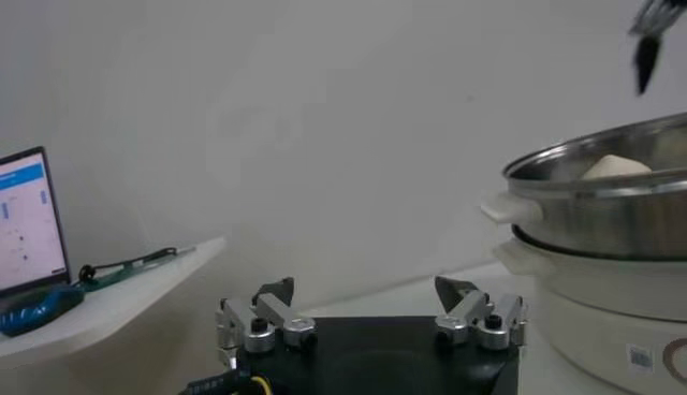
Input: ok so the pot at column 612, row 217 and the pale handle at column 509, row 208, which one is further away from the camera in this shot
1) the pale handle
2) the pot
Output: 1) the pale handle
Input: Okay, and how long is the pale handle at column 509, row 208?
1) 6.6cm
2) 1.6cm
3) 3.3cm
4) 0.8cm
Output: 1) 6.6cm
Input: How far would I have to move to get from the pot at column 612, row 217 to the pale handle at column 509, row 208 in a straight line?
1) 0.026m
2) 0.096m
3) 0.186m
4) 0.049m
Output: 2) 0.096m
